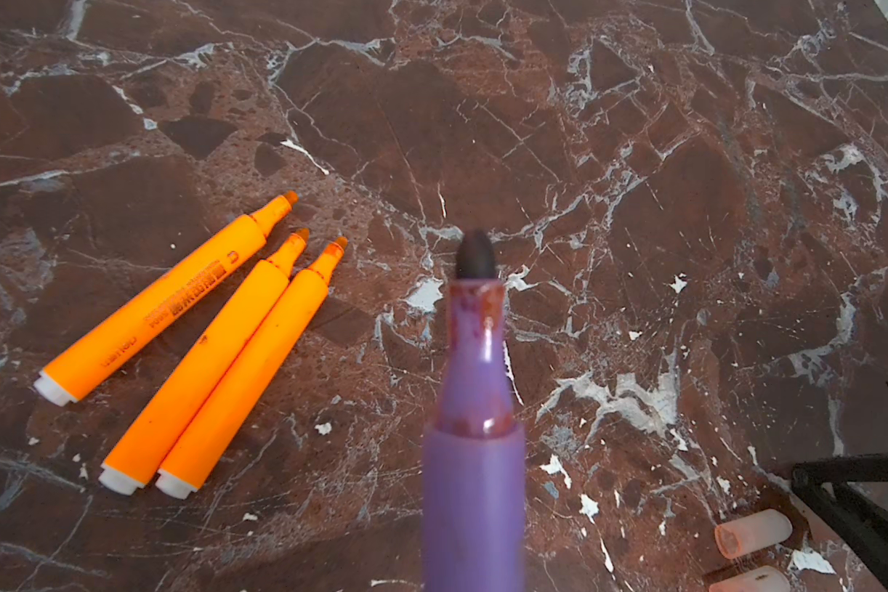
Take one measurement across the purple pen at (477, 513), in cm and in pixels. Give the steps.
True span: about 1.4 cm
Edge pixels: (422, 513), (524, 514)
Apparent span = sqrt((524 - 422)^2 + (514 - 513)^2) = 102 px
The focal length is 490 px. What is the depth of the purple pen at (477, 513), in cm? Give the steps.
Distance from the camera = focal length * true span / apparent span = 490 * 1.4 / 102 = 6.7 cm
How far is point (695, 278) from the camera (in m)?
0.301
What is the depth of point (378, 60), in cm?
28.3
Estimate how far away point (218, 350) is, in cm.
19.3
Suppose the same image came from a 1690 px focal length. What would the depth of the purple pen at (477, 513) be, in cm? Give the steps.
Distance from the camera = focal length * true span / apparent span = 1690 * 1.4 / 102 = 23.2 cm
